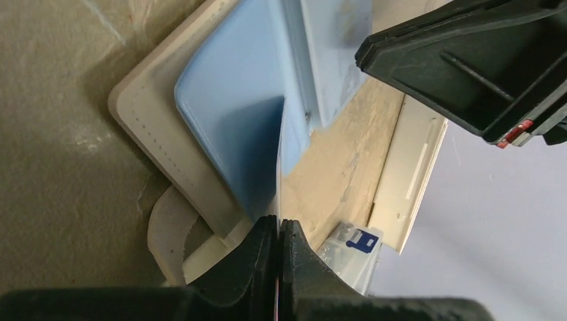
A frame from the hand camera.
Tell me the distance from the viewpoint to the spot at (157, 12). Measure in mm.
88 millimetres
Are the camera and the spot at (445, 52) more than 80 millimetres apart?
Yes
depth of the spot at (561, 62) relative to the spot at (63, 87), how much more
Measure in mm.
76 millimetres
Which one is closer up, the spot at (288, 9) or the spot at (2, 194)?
The spot at (2, 194)
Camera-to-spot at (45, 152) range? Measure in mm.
75 millimetres
